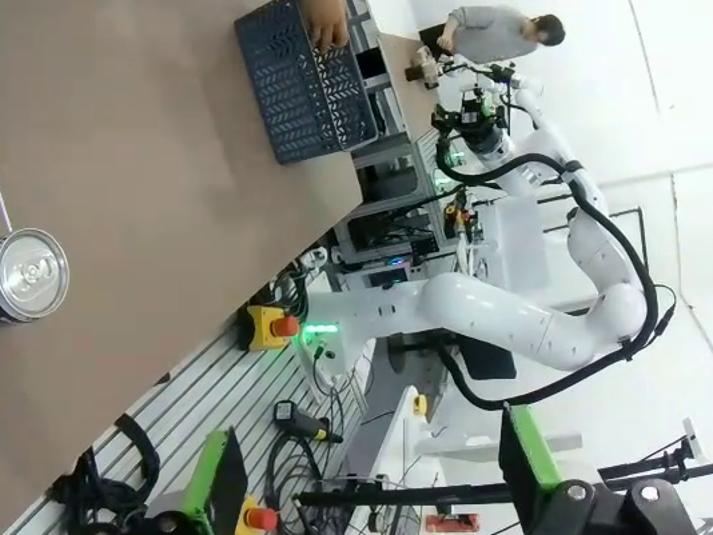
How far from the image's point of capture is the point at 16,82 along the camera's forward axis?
0.37 m

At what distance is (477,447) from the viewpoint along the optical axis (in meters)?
1.04

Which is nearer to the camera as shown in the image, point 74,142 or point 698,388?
point 74,142

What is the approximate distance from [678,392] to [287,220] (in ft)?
11.89

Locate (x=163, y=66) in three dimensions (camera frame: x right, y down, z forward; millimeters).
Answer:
(-262, -278, 587)

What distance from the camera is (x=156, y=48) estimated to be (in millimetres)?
576

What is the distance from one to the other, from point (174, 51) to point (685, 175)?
16.219 ft

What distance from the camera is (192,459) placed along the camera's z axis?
69.7 centimetres

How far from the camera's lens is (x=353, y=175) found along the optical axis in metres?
1.16

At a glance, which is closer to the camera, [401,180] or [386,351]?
[401,180]

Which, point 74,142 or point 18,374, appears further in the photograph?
point 74,142

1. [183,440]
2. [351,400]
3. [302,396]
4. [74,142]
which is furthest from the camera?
[351,400]

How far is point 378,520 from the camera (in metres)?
1.00

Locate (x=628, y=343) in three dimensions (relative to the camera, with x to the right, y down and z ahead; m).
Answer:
(0.508, 0.137, 0.797)

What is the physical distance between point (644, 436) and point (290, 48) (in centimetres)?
336.0

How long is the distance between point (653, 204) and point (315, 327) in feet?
14.78

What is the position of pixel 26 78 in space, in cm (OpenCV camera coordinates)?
(-33.4, -19.7, 38.4)

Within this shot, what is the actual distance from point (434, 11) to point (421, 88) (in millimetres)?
1761

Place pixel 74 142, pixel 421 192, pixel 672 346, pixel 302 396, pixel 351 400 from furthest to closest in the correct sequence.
1. pixel 672 346
2. pixel 421 192
3. pixel 351 400
4. pixel 302 396
5. pixel 74 142

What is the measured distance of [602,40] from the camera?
12.530 feet

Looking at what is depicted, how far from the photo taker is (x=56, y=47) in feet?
1.38

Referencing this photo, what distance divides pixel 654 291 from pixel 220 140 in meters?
0.81

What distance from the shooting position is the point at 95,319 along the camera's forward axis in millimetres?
440
